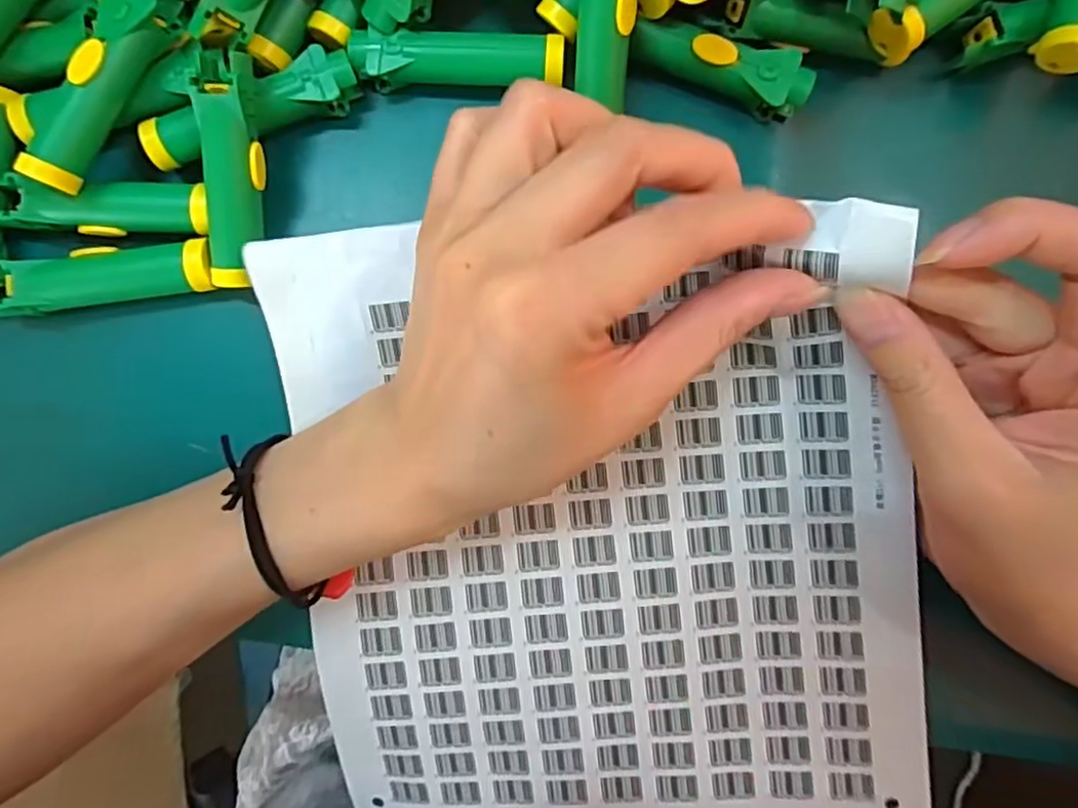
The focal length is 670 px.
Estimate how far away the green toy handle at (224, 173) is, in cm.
24.0
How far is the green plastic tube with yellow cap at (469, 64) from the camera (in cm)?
25.6
